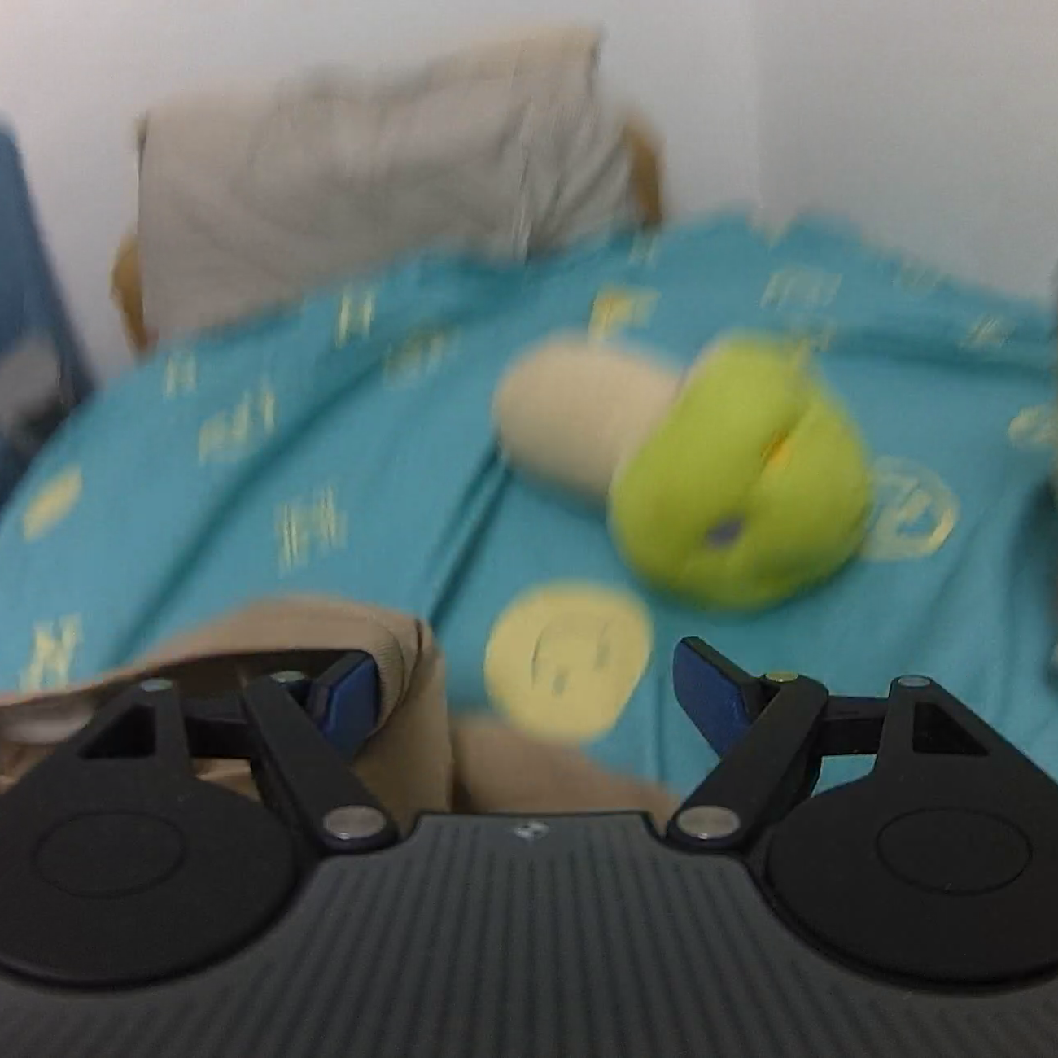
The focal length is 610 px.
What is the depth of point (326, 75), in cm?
63.9
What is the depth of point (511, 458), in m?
0.319
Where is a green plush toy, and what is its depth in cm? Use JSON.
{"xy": [733, 479], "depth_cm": 21.4}
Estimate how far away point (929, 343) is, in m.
0.390
